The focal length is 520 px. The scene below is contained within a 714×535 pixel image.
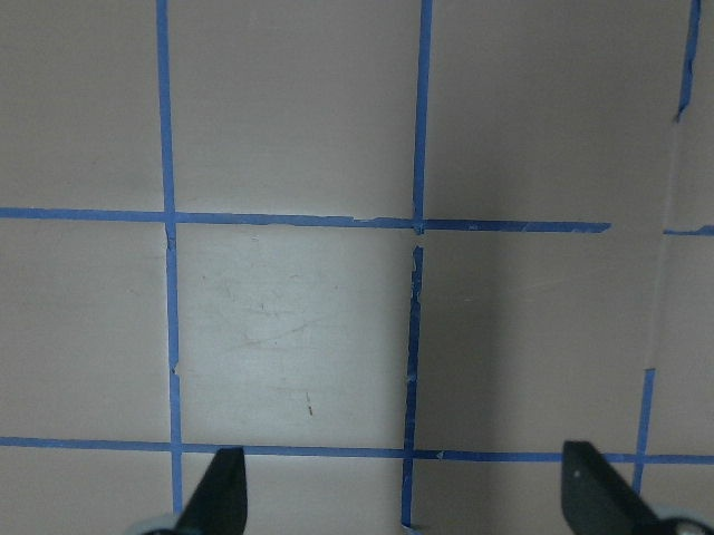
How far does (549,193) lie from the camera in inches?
19.49

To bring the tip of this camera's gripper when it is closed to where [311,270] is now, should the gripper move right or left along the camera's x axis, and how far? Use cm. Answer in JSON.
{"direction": "left", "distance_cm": 6.0}

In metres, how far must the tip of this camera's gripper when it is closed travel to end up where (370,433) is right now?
0.391

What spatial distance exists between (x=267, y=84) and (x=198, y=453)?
0.377 meters

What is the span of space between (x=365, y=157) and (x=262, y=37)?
0.469 feet

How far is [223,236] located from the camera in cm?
50.2

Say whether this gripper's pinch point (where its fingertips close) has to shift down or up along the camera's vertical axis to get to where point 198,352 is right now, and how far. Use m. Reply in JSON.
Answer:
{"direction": "down", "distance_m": 0.026}

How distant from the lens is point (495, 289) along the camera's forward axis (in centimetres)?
51.0

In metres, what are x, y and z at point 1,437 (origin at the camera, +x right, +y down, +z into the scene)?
(-0.374, 0.175, 0.536)

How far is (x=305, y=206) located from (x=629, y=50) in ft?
1.092

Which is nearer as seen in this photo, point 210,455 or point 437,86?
point 437,86

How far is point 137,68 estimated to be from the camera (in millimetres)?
477

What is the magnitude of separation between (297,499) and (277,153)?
14.13 inches

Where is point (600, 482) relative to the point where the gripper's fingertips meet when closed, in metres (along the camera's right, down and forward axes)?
(0.044, -0.007, -0.039)

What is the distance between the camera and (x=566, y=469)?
142 mm

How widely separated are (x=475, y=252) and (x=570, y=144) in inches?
5.27

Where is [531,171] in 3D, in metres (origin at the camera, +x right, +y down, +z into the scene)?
(0.163, -0.094, 0.492)

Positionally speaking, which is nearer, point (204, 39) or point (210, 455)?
point (204, 39)

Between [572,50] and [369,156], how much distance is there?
209 millimetres

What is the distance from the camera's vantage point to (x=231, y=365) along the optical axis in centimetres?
52.3

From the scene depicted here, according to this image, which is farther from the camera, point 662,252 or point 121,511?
point 121,511

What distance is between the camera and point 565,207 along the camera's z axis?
1.631 feet

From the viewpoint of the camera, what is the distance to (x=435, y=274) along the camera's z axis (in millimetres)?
508

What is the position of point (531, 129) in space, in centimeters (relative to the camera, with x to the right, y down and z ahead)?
(16.1, -13.1, 48.6)

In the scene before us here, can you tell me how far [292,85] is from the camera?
47.9cm
